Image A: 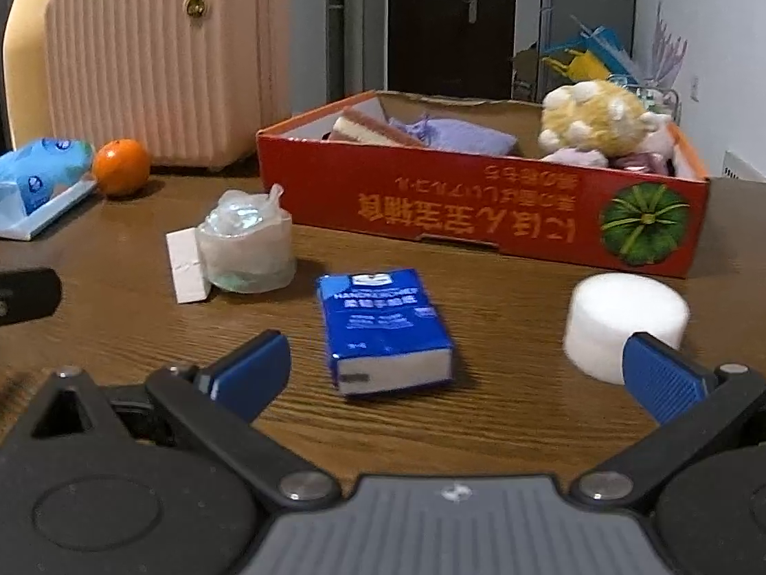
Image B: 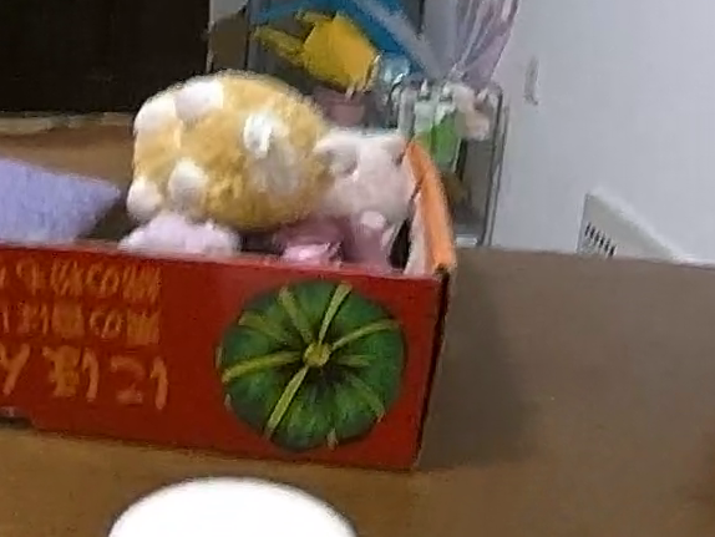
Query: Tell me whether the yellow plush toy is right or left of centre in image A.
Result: right
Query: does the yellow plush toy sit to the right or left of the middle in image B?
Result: left
